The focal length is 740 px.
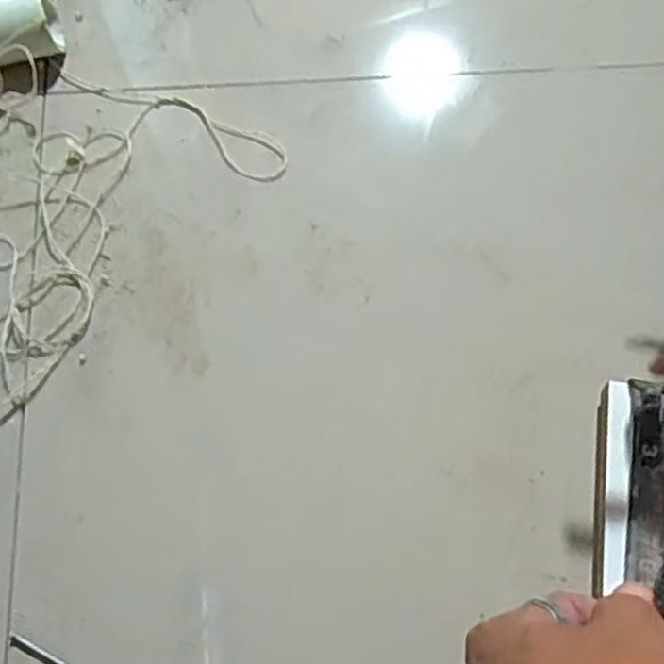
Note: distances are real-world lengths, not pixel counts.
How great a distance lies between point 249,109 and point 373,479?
8.11 inches

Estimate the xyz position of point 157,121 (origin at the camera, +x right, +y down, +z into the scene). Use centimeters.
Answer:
(-9.5, -11.3, 39.8)

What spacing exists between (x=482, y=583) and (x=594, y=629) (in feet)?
0.28

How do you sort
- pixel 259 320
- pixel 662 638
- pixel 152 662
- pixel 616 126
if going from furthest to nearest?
pixel 616 126 → pixel 259 320 → pixel 152 662 → pixel 662 638

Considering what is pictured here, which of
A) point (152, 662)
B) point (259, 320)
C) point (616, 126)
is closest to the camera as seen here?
point (152, 662)

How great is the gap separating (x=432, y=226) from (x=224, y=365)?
129 millimetres

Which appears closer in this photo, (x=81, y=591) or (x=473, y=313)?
(x=81, y=591)

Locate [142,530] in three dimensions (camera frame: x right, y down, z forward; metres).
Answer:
(-0.087, 0.091, 0.330)

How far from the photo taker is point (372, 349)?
1.192ft

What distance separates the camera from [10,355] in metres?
0.35

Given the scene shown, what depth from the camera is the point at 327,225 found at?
0.38m

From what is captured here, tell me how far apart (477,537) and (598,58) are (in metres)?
0.27

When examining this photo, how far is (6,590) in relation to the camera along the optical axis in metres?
0.32

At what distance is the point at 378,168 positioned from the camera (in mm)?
394

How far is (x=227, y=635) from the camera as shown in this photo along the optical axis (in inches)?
12.66

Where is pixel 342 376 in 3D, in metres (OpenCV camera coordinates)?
(0.005, 0.022, 0.359)

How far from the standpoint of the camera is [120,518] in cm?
33.1

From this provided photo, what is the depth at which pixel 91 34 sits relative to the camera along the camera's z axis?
16.22 inches

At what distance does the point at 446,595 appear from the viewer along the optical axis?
12.94 inches

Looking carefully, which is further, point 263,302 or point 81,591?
point 263,302

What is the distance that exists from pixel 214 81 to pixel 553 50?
184 mm

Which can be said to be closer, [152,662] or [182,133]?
[152,662]

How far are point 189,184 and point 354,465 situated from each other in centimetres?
16.9
